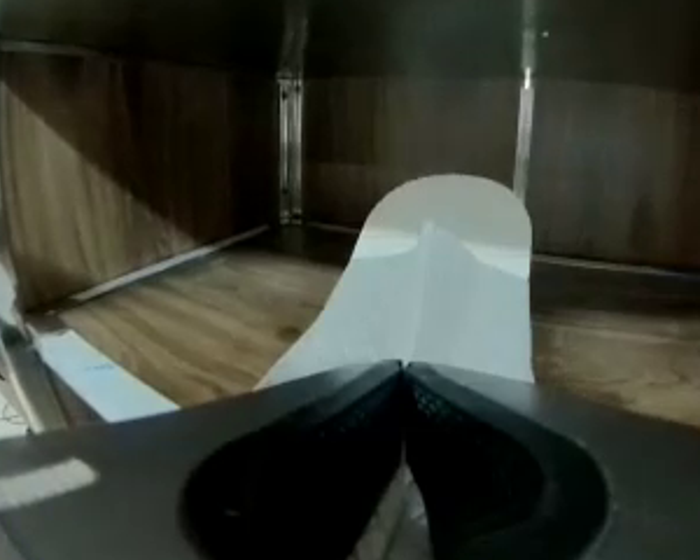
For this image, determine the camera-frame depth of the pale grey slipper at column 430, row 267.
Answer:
I'd say 15.7 centimetres.
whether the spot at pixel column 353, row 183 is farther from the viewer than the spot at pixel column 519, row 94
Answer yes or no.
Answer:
Yes
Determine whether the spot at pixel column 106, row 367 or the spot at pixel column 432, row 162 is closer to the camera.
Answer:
I'd say the spot at pixel column 106, row 367.
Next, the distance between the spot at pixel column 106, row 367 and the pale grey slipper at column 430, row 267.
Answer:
Best guess: 22.8 centimetres.
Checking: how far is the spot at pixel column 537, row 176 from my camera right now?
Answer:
About 39.2 centimetres from the camera.
